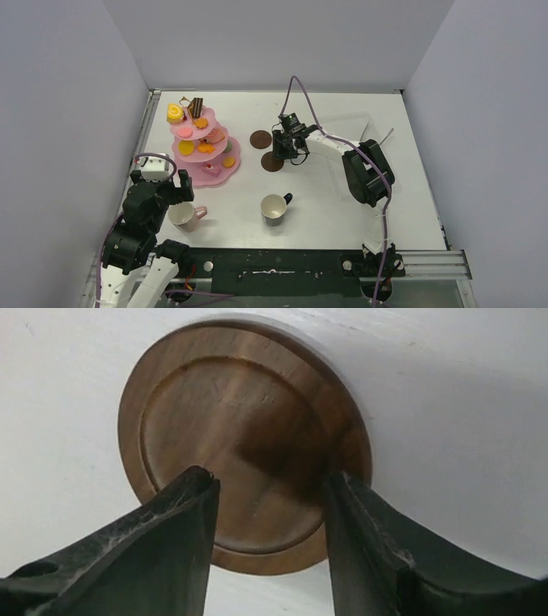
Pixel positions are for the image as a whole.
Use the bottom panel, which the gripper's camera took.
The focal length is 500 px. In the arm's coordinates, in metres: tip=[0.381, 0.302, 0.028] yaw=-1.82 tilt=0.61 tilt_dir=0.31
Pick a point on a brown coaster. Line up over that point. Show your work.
Brown coaster: at (243, 411)
Spot straight below the gripper: (281, 460)
Error right in the picture ≈ -0.014 m
Error up in the picture ≈ 0.014 m
Picture right, in the arm's axes = (cos(yaw), sin(yaw)) = (cos(-1.82), sin(-1.82)) = (-0.247, -0.969)
Picture up, in the arm's axes = (-sin(yaw), cos(yaw)) = (0.969, -0.247)
Move = error right * picture right + error up * picture up = -0.014 * (-0.247, -0.969) + 0.014 * (0.969, -0.247) = (0.017, 0.010) m
Target = tip + move = (0.381, 0.302) + (0.017, 0.010) = (0.398, 0.312) m
Distance to move = sqrt(0.017^2 + 0.010^2) = 0.01972 m
Lined up before the move (within 0.02 m)? 0.01972 < 0.02, so yes
